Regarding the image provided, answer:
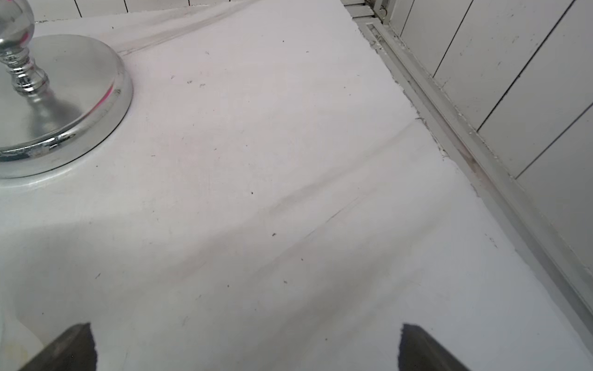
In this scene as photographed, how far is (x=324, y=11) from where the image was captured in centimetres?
36.6

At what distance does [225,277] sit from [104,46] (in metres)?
0.230

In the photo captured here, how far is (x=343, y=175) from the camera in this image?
0.754ft

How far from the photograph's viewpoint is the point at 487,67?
31.2cm

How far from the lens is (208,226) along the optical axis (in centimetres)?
19.4

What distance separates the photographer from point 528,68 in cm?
28.2

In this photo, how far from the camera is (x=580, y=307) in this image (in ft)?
0.682

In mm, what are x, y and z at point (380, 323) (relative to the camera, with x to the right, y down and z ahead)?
(42, 66, 177)

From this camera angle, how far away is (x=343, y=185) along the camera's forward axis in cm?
22.5

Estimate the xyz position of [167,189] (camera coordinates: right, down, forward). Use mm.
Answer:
(-90, 3, 205)

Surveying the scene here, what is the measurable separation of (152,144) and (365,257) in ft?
0.550

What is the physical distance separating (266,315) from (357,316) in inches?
1.90

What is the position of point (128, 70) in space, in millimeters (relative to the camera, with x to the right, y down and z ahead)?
(-160, -101, 270)

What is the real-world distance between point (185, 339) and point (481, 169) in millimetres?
243

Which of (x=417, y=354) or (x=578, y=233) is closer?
(x=417, y=354)

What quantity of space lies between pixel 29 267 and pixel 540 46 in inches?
15.38

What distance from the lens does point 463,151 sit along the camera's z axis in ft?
0.918

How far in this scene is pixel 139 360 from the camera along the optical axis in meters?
0.150

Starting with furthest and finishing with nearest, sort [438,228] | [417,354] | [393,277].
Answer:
[438,228], [393,277], [417,354]

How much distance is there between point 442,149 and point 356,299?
135mm

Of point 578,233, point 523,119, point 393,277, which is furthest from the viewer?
point 523,119

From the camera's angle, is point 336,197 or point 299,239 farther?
point 336,197

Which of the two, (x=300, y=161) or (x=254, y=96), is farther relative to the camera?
(x=254, y=96)
